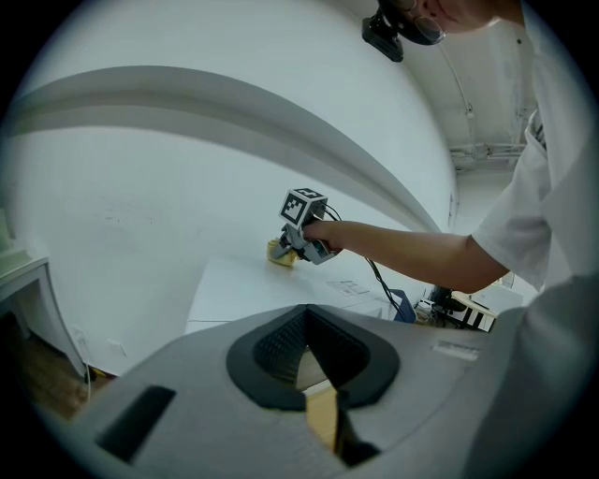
The surface at <350, 173> has a depth from the camera of 70 centimetres.
The surface at <249, 242> has a depth from the camera of 52 centimetres.
The surface at <412, 138> has a depth from the camera of 72 centimetres.
The surface at <364, 194> has a depth from the camera of 77 centimetres.
The surface at <338, 117> has a depth from the camera of 43 centimetres.
The surface at <395, 207> has a depth from the camera of 96 centimetres.
As far as I can tell, the surface at <373, 306> is 25 centimetres from the camera.
